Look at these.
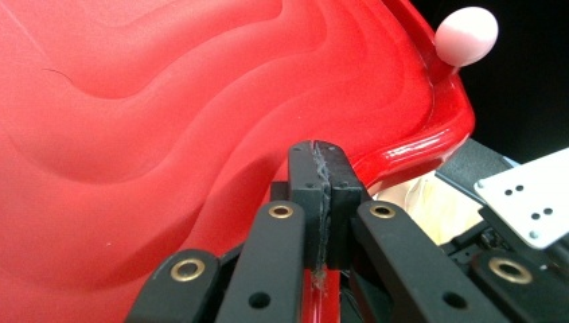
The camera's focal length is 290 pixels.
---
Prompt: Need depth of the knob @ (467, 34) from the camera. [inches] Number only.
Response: 6.2

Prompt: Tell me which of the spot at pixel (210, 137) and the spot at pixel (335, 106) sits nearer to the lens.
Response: spot at pixel (210, 137)

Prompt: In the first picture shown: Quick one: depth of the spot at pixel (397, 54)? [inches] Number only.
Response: 7.6

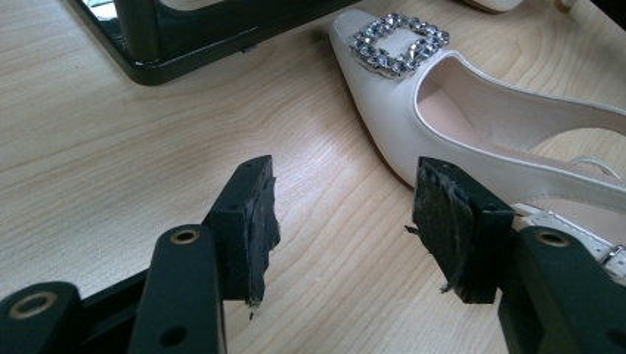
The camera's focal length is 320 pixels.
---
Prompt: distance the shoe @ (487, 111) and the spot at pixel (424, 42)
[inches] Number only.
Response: 2.4

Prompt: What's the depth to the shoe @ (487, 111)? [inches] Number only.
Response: 7.9

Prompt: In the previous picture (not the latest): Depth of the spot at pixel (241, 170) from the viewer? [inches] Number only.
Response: 5.4

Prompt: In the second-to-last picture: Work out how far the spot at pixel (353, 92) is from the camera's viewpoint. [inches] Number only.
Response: 6.8

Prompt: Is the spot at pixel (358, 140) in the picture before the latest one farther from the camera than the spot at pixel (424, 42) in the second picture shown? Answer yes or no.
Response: No.

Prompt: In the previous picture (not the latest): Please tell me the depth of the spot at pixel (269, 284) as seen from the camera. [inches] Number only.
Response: 2.0

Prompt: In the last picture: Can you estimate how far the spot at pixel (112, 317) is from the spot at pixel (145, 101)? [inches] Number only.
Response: 5.2

